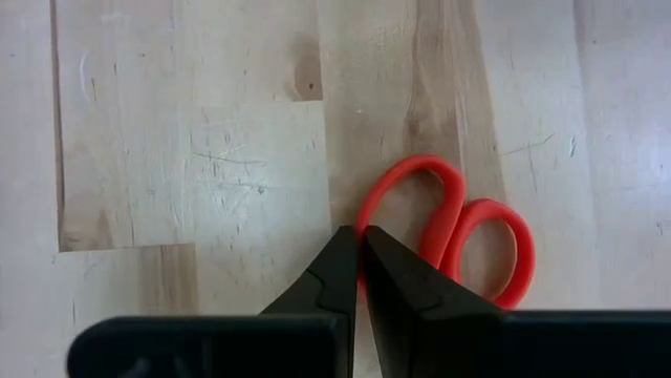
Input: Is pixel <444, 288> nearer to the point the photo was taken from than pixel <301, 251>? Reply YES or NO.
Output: YES
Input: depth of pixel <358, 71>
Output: ~112 mm
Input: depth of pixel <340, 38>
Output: ~112 mm
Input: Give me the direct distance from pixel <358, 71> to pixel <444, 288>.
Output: ~75 mm
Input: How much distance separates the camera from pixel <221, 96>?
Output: ~111 mm
